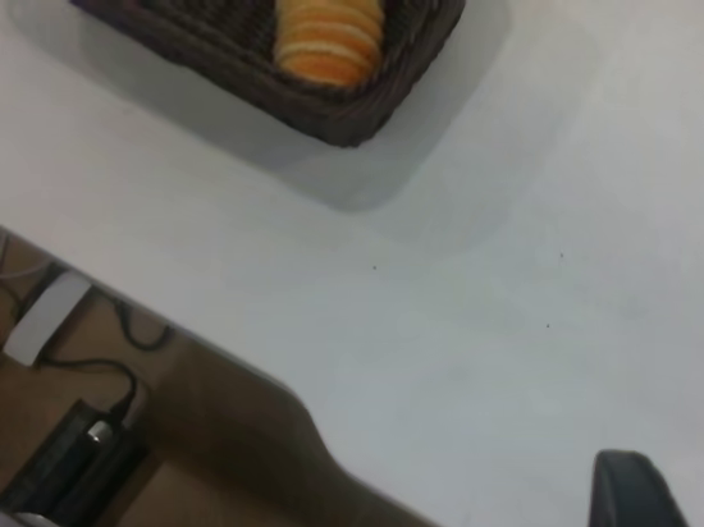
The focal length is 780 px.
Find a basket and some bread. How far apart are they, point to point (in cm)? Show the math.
Basket: at (223, 39), depth: about 38.6 cm
Bread: at (328, 39), depth: about 43.6 cm
Difference across the image: about 5.0 cm
Depth difference = 43.6 - 38.6 = 5.0 cm
Straight-line distance = sqrt(difference across the image^2 + depth difference^2) = sqrt(5.0^2 + 5.0^2) = 7.1 cm
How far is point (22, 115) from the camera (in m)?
0.488
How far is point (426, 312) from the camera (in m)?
0.442
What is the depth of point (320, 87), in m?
0.377
